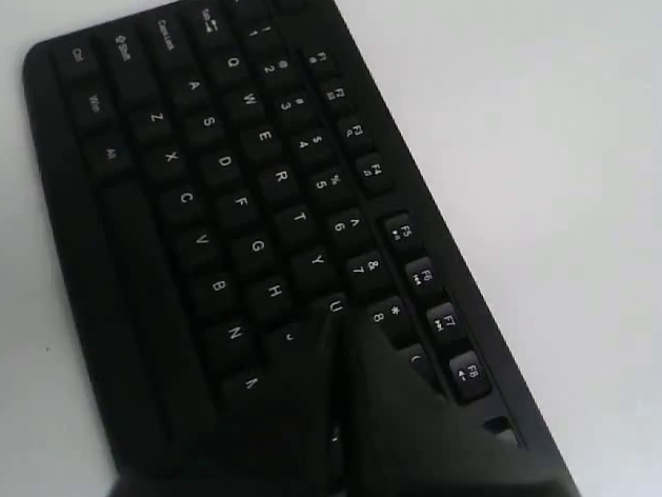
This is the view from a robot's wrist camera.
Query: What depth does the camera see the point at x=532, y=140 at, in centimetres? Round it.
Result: 24 cm
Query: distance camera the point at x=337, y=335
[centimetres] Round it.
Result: 10 cm
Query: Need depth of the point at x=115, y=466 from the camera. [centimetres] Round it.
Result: 19 cm
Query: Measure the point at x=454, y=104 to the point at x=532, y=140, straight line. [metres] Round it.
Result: 0.04 m
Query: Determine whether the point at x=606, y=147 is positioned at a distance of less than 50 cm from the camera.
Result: yes
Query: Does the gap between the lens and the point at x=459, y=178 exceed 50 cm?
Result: no
